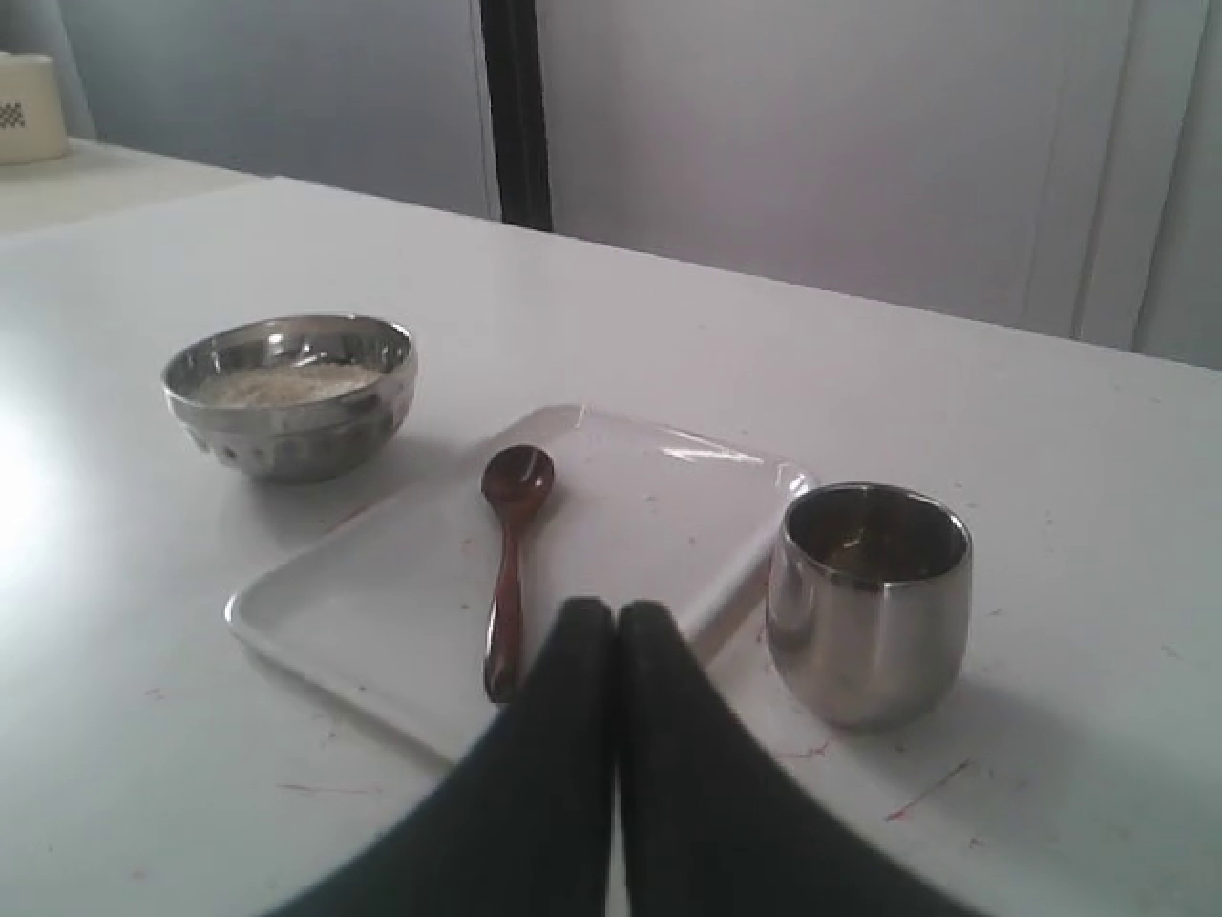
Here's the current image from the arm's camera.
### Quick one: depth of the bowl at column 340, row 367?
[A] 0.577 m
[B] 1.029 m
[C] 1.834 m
[A] 0.577 m

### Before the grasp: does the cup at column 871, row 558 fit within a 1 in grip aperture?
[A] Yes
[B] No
[B] No

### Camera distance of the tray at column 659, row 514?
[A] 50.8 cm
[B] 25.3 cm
[A] 50.8 cm

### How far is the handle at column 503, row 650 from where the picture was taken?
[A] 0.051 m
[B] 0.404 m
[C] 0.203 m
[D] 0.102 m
[B] 0.404 m

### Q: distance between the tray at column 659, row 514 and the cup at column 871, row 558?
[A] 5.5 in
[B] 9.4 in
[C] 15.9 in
[A] 5.5 in

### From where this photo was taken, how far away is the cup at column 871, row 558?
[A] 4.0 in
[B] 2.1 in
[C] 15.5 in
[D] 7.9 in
[C] 15.5 in

